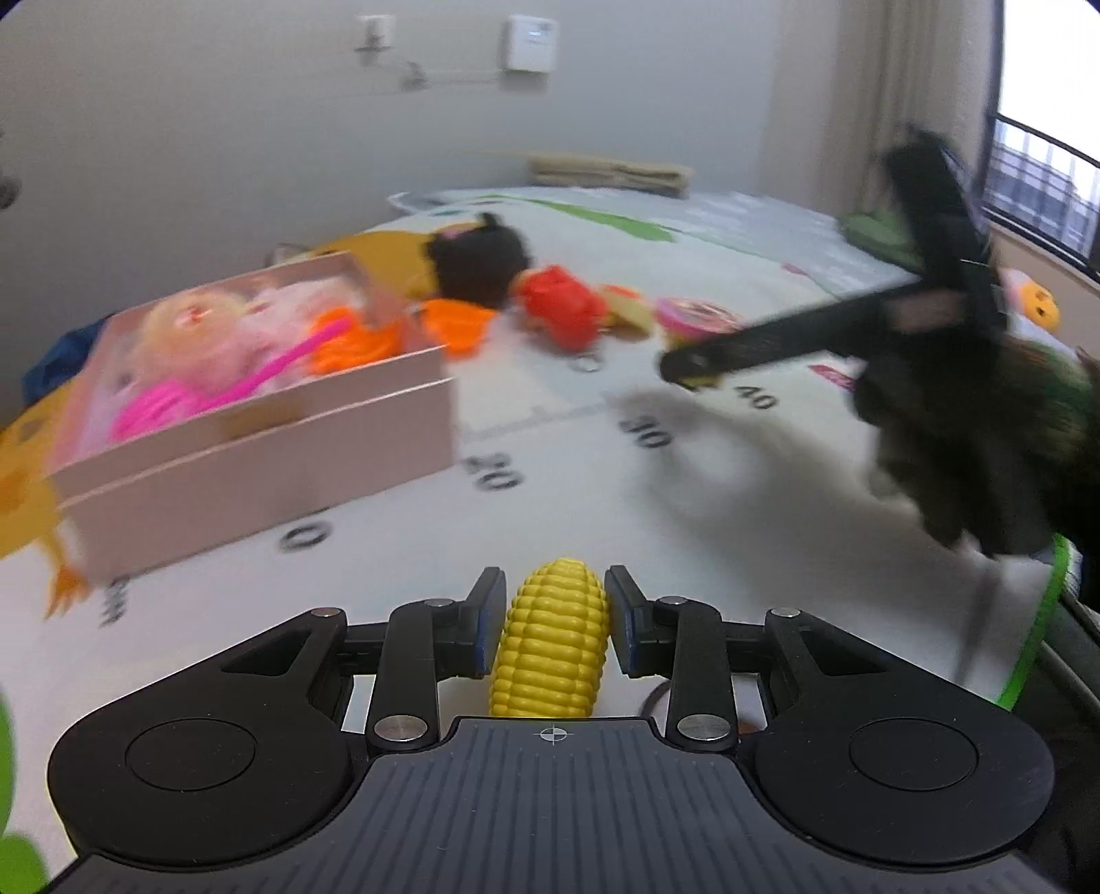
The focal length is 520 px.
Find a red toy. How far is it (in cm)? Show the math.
Position in the image: (559, 302)
Opposite edges: (540, 325), (582, 282)
Size in the image = √((582 - 540)² + (325 - 282)²) = 60 px
Physical size ≈ 4.5 cm
Depth = focal length · physical size / size in the image = 520 · 4.5 / 60 = 39.0 cm
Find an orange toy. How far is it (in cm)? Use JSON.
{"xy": [361, 346], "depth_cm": 27.4}
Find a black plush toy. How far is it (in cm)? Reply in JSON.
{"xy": [479, 262], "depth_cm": 38.6}
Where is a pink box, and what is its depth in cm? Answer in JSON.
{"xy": [204, 482], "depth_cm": 18.2}
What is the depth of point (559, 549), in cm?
22.5
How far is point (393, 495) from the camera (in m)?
0.241
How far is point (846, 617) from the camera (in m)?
0.198
